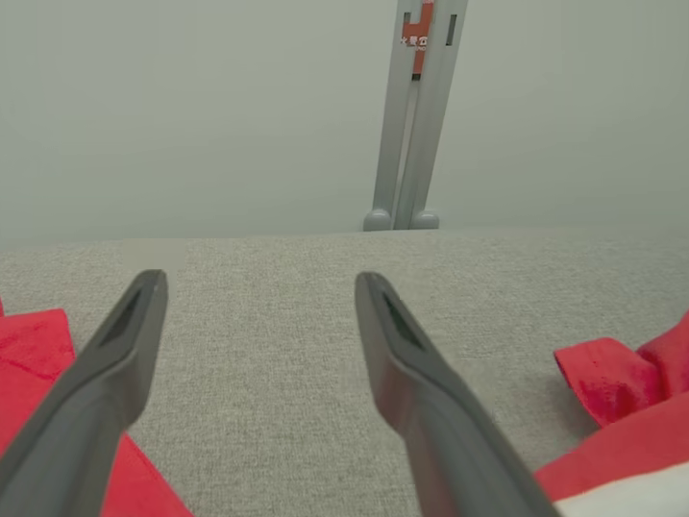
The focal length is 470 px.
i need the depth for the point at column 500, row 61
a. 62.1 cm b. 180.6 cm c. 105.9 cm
a.
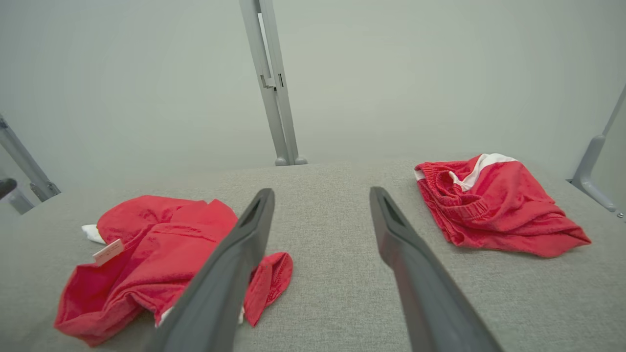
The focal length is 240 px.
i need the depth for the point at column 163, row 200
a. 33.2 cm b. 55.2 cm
a.
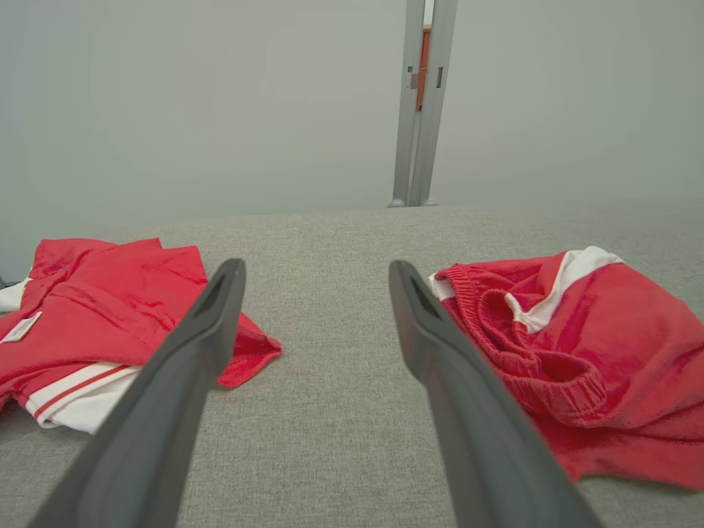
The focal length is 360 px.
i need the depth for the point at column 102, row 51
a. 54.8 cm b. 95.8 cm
a.
